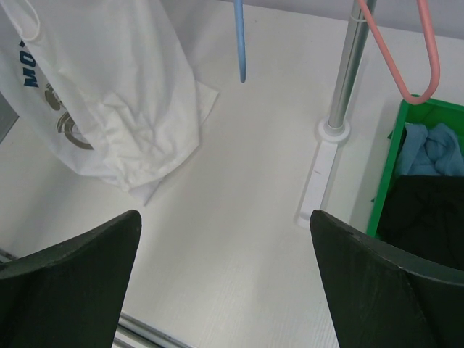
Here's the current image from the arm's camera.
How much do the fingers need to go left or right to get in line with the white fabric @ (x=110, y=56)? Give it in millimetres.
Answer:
192 millimetres to the left
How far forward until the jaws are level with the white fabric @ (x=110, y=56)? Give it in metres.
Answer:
~0.362 metres
